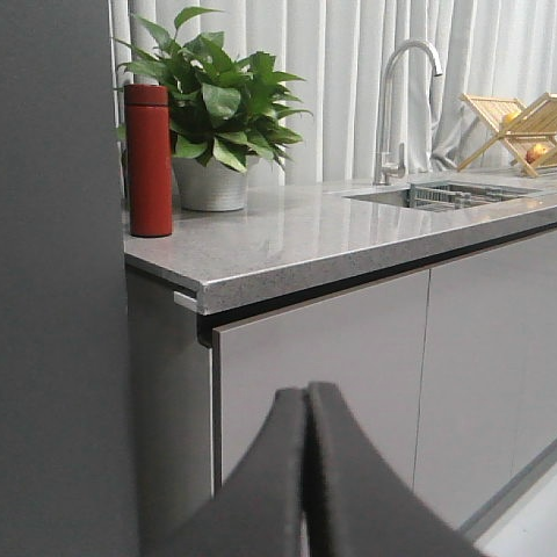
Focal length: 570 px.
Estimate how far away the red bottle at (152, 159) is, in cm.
92.0
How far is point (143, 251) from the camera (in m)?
0.86
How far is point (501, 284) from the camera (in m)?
1.28
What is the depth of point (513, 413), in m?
1.48
